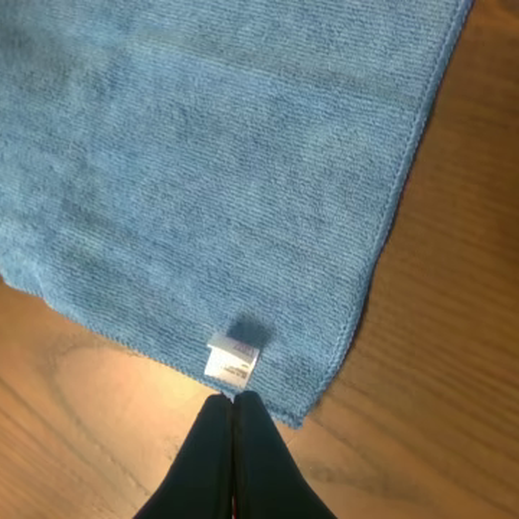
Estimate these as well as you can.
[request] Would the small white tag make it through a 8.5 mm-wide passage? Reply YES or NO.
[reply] NO
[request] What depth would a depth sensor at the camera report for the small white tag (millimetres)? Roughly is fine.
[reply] Roughly 209 mm.
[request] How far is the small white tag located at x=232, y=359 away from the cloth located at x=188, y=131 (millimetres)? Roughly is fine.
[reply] Around 106 mm, point to point.
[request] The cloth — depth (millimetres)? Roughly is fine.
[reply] That's 218 mm.
